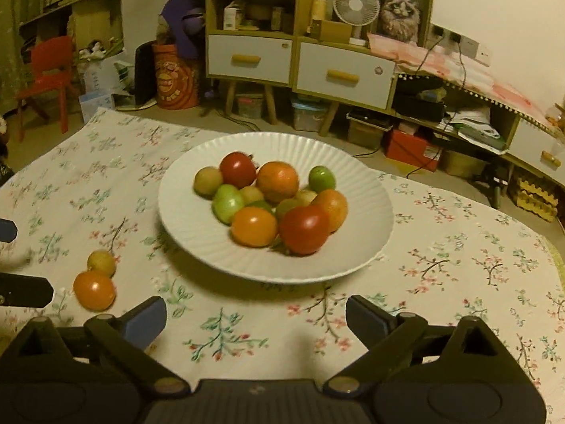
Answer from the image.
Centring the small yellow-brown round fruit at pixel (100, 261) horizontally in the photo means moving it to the right.
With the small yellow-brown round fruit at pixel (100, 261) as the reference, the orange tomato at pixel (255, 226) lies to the right in the picture.
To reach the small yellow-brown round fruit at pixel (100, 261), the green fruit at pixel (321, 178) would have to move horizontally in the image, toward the left.
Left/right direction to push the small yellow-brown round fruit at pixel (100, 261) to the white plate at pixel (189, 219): right.
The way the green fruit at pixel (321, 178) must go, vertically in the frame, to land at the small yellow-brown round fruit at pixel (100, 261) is down.
